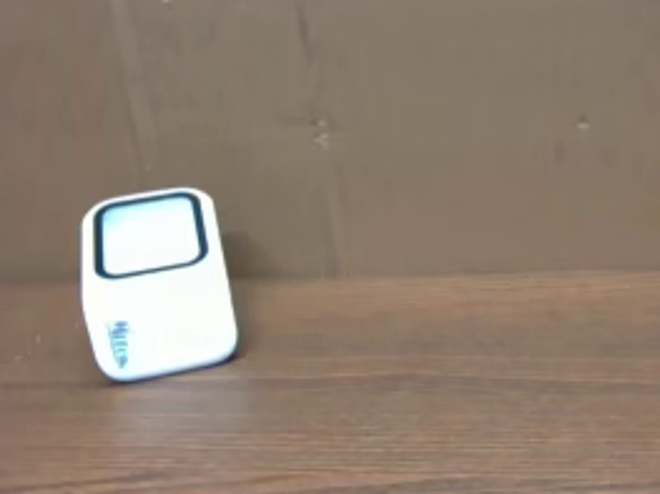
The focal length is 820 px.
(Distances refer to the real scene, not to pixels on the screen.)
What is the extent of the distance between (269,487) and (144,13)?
1.221 ft

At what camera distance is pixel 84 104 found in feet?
2.19

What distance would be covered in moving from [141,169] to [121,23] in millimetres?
110

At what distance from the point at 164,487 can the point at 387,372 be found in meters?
0.15

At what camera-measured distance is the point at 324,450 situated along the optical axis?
440mm

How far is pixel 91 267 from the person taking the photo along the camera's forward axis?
549 mm

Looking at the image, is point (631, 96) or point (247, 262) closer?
point (631, 96)

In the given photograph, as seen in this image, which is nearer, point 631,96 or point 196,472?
point 196,472

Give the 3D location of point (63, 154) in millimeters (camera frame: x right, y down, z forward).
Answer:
(-208, -73, 689)

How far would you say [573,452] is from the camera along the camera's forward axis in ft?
1.32

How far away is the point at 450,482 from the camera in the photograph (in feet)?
1.30

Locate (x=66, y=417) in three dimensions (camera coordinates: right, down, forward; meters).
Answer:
(-0.157, 0.104, 0.512)

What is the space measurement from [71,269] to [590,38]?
1.528ft

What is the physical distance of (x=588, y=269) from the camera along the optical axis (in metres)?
0.60

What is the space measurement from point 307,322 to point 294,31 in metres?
0.21

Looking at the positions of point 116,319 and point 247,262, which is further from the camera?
point 247,262

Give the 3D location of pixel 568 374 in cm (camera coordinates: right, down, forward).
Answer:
(14.4, 7.7, 47.4)

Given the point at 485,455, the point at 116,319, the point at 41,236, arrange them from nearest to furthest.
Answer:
the point at 485,455 → the point at 116,319 → the point at 41,236

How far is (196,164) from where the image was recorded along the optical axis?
659 mm

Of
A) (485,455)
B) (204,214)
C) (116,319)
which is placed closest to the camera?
(485,455)

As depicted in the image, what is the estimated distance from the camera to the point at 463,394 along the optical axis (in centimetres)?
47.1

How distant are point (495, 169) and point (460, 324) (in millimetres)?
122

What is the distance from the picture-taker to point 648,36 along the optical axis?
0.53 m
